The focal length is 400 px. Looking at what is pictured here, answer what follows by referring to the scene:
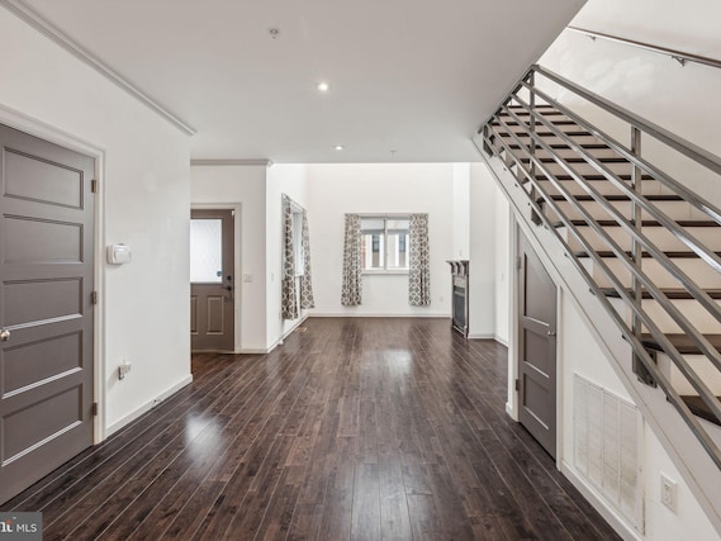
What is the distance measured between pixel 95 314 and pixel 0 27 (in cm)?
176

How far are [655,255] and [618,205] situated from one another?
1.21 meters

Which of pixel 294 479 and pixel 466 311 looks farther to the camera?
pixel 466 311

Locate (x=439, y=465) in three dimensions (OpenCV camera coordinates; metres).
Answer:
(0.51, 1.27, 2.58)

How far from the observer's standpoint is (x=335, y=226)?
9.31 metres

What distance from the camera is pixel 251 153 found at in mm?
5126

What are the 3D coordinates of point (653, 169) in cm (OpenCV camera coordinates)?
(98, -34, 133)

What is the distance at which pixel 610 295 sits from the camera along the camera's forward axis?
5.34 ft

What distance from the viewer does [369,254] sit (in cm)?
952

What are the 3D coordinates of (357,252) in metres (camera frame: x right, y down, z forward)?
(-0.06, -0.41, 9.13)

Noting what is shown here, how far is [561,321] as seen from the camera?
2543 millimetres

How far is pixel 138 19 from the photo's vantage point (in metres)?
2.25

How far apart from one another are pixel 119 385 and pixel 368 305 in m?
6.57

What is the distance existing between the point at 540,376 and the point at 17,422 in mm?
3283

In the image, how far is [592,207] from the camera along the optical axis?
2.28 metres

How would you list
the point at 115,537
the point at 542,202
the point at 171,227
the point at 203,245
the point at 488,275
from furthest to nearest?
the point at 488,275
the point at 203,245
the point at 171,227
the point at 542,202
the point at 115,537

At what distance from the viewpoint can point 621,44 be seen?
3221 millimetres

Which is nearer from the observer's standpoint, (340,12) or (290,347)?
(340,12)

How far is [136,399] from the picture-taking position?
331 centimetres

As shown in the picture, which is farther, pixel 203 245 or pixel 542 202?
pixel 203 245

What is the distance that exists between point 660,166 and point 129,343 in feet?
13.8

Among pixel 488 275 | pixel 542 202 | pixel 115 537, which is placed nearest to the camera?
pixel 115 537

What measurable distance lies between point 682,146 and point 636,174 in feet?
1.13
